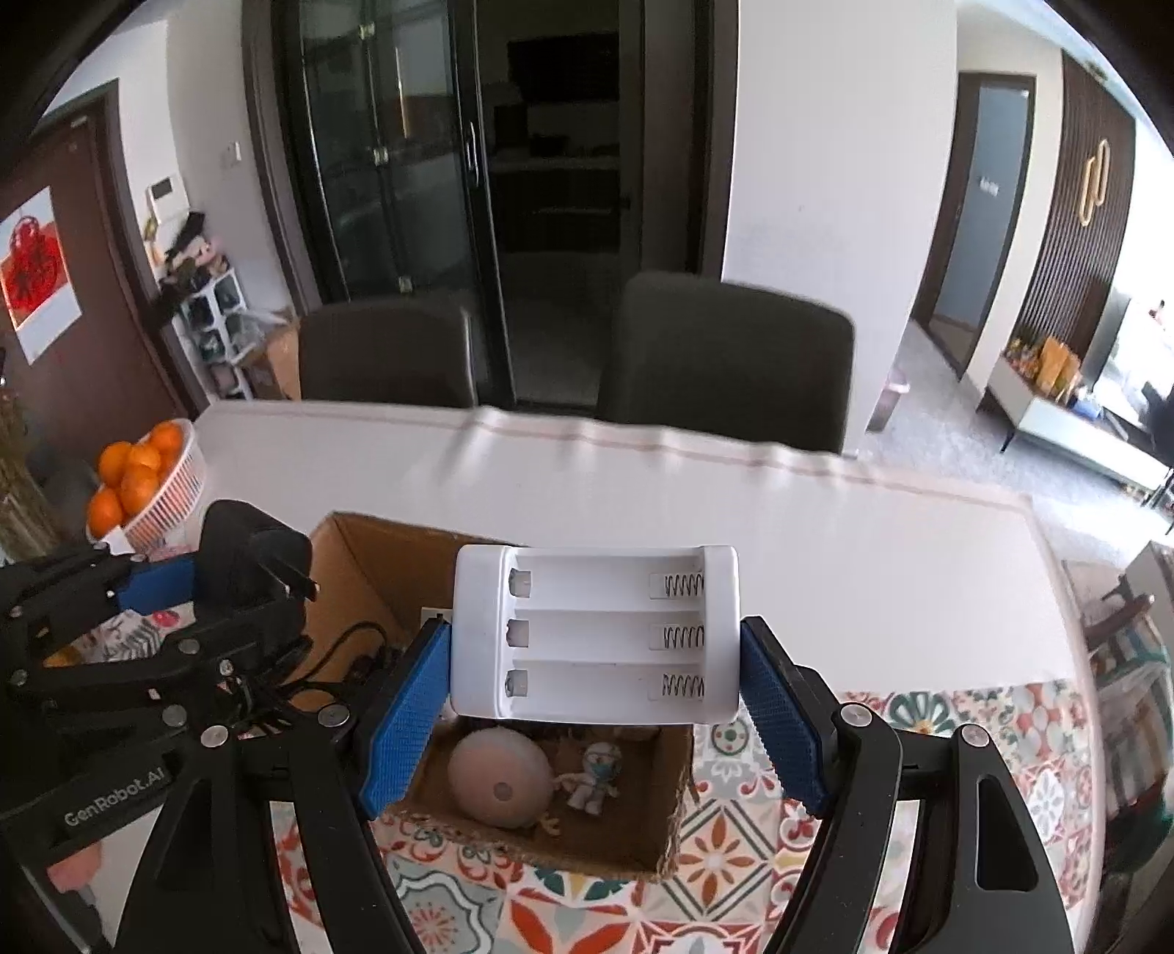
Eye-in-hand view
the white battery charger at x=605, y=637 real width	1.8 inches.
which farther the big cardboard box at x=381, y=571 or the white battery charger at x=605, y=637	The big cardboard box.
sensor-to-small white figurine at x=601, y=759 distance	10.3 inches.
